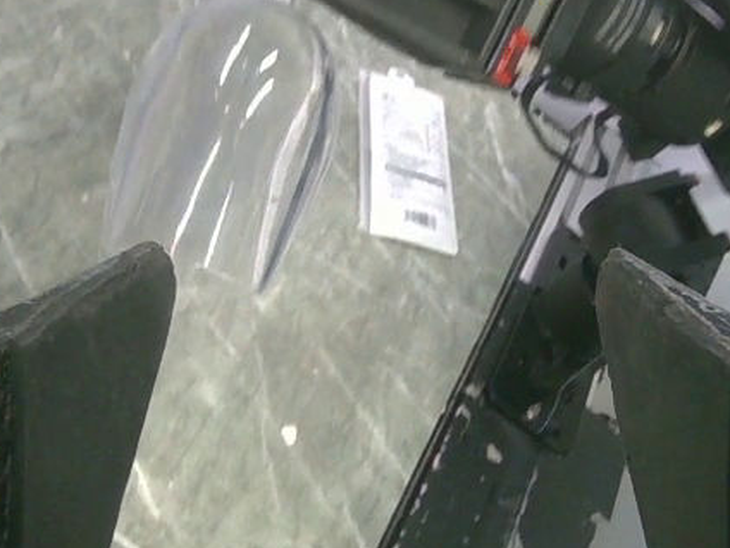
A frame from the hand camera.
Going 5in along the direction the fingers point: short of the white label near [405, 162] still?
yes
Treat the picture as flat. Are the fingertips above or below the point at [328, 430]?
above
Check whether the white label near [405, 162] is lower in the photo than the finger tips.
no
